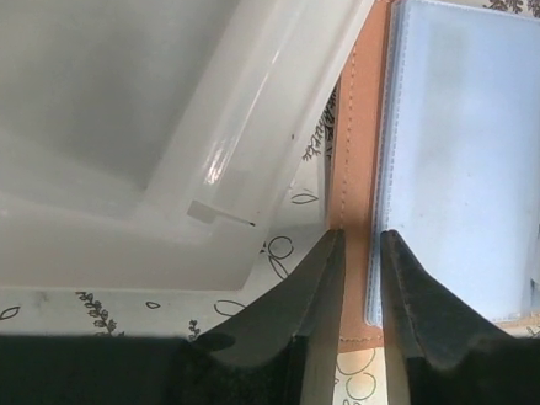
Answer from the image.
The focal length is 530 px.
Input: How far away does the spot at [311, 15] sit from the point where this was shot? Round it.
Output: about 11 centimetres
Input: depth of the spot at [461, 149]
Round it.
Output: about 15 centimetres
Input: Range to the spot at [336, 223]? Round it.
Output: about 15 centimetres
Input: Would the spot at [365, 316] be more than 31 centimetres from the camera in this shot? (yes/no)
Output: no
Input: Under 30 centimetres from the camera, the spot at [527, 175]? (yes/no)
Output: yes
